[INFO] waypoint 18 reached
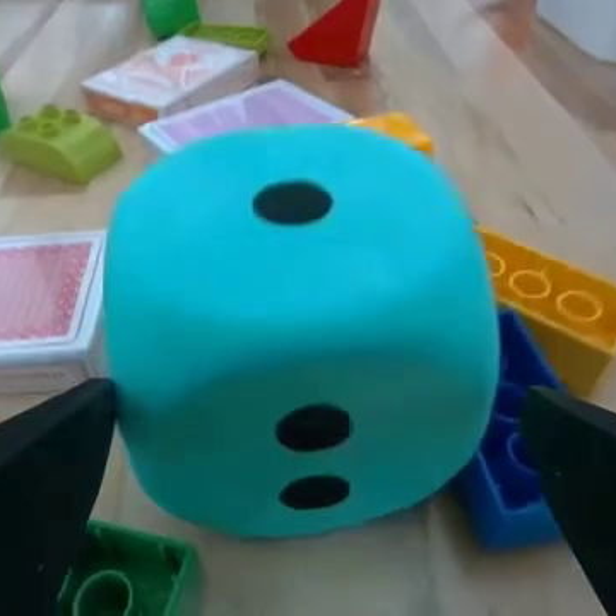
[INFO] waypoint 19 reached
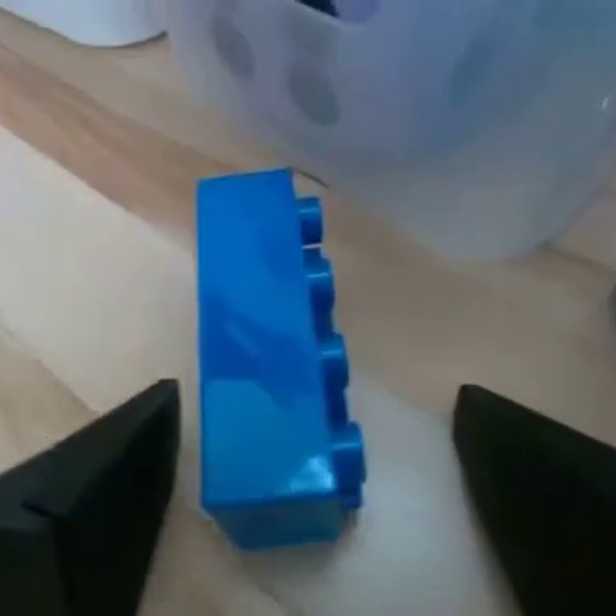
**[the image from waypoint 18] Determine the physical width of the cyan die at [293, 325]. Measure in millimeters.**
74mm

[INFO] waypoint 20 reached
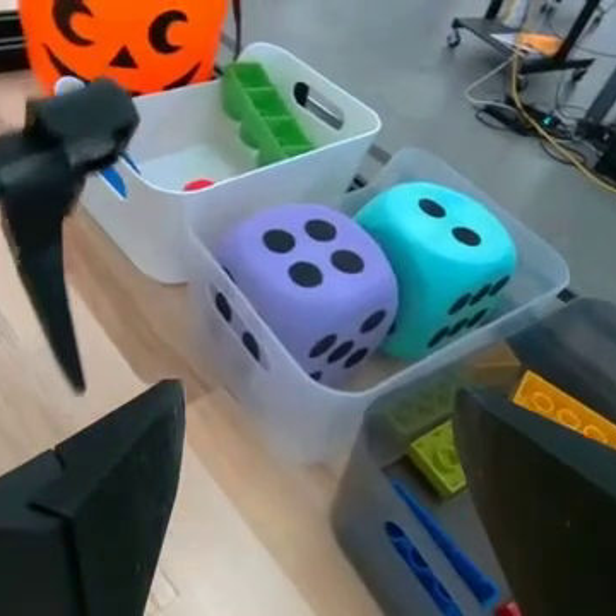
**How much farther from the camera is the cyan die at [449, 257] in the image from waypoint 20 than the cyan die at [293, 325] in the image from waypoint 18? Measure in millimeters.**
207mm

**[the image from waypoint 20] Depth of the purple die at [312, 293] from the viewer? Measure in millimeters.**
264mm

